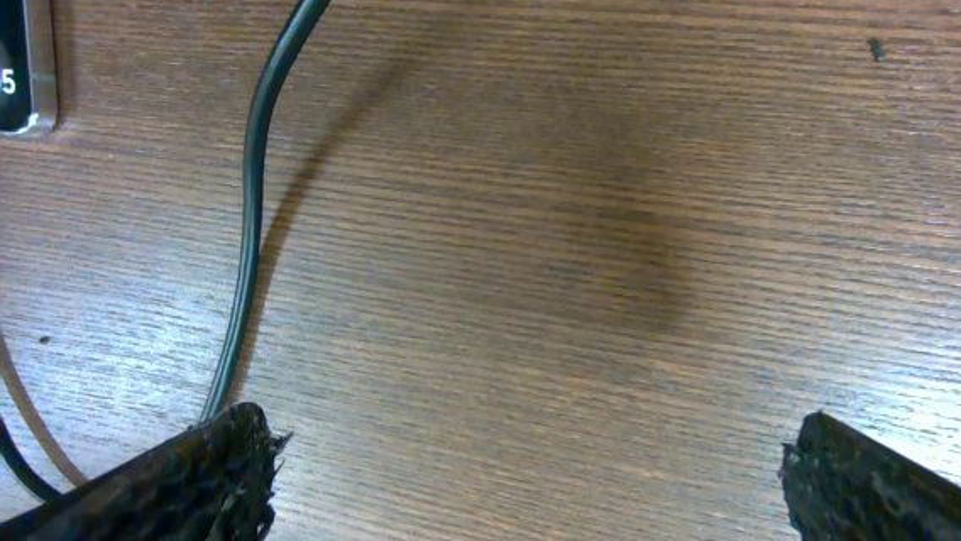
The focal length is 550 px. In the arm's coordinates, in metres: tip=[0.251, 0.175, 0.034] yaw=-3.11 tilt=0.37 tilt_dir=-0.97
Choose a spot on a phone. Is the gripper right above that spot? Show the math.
Phone: at (36, 78)
Spot straight below the gripper: (573, 352)
Error right in the image ≈ -0.157 m
Error up in the image ≈ 0.071 m
Image right, in the arm's axes = (cos(yaw), sin(yaw)) = (cos(-3.11), sin(-3.11)) = (-1.000, -0.032)
Image up, in the arm's axes = (-sin(yaw), cos(yaw)) = (0.032, -1.000)
Move = error right × image right + error up × image up = -0.157 × (-1.000, -0.032) + 0.071 × (0.032, -1.000) = (0.159, -0.066) m
Goal = tip + move = (0.251, 0.175) + (0.159, -0.066) = (0.410, 0.109) m
Distance to move = √(0.159² + (-0.066)²) = 0.172 m
Lined up (within 0.02 m)? 0.172 ≥ 0.02, so no
